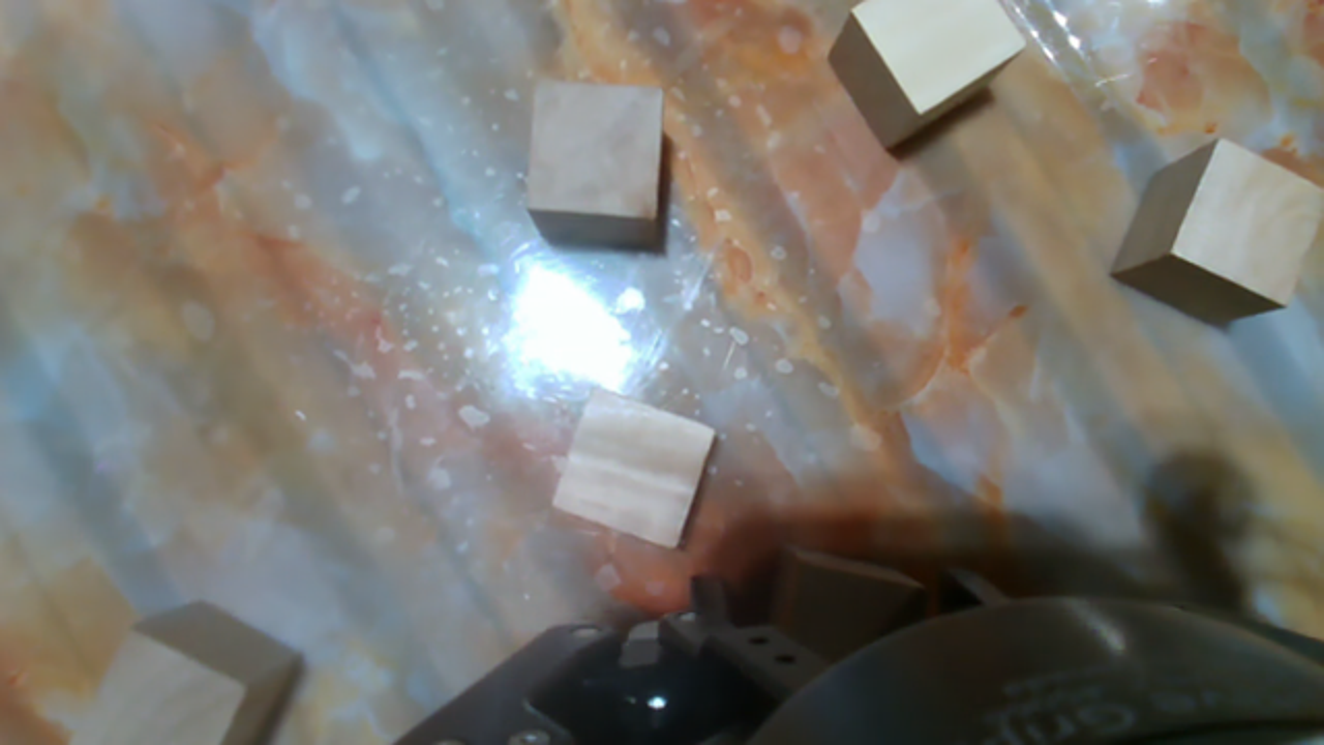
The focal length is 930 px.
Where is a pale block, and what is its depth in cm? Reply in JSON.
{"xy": [642, 448], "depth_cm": 20.9}
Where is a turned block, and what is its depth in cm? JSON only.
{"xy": [594, 162], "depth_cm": 21.1}
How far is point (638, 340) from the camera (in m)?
0.239
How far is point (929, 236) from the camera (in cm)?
24.3
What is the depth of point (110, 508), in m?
0.233
